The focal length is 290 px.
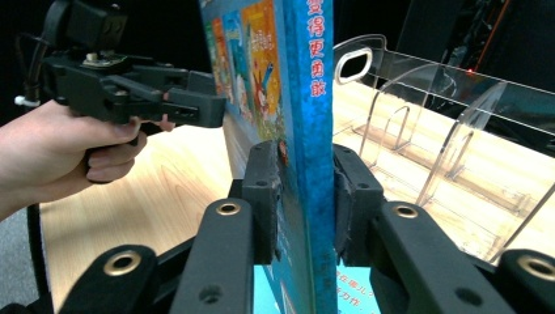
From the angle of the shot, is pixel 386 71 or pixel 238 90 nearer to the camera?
pixel 238 90

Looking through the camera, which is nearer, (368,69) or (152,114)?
(152,114)

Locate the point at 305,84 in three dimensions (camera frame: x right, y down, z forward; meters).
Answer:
(0.007, -0.018, 0.070)

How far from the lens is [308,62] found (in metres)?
0.07

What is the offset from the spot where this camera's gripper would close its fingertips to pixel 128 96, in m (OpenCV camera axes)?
(-0.103, -0.045, 0.069)

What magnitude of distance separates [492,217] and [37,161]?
438mm

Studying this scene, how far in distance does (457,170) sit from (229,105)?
1.090ft

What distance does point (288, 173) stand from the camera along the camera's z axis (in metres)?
0.09

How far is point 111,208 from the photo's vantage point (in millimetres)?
321

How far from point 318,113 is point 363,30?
148.6 centimetres

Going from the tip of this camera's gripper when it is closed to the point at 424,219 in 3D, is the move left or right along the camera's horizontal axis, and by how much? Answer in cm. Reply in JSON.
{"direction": "right", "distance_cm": 2.7}

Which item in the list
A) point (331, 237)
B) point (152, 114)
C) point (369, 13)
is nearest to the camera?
point (331, 237)

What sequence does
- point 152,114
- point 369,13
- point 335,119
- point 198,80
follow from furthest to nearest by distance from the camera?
point 369,13
point 335,119
point 198,80
point 152,114

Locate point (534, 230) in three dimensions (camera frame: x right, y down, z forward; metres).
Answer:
(0.276, 0.080, 0.302)

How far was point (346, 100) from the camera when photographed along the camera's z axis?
21.99 inches

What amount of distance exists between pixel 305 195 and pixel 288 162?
0.44 inches

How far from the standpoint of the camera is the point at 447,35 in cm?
128.4

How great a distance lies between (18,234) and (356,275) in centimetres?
130.7

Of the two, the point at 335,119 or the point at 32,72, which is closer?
the point at 32,72

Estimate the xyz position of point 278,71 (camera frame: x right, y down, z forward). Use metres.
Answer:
(0.000, -0.023, 0.077)

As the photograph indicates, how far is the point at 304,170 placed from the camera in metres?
0.08

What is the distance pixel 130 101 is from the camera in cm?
18.2

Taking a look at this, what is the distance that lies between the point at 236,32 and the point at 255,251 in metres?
0.09

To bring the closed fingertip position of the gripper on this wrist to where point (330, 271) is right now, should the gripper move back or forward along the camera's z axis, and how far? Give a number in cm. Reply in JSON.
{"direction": "back", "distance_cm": 1.9}

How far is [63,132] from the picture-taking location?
0.662ft

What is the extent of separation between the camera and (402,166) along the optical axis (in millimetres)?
388

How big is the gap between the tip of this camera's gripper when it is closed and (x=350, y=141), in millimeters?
340
